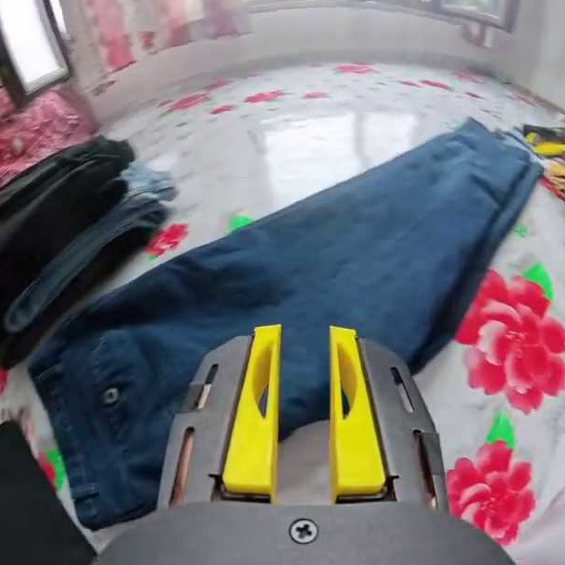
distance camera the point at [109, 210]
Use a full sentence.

The depth of the point at [109, 210] is 34.2 cm.

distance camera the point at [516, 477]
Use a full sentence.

The depth of the point at [516, 477] is 14.1 cm.

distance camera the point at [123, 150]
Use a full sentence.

The depth of the point at [123, 150] is 35.1 cm.

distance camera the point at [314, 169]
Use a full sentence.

The depth of the point at [314, 169] is 45.8 cm.

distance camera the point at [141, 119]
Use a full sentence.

The depth of the point at [141, 119] is 93.7 cm.

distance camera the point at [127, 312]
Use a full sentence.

The depth of the point at [127, 312] is 28.5 cm.

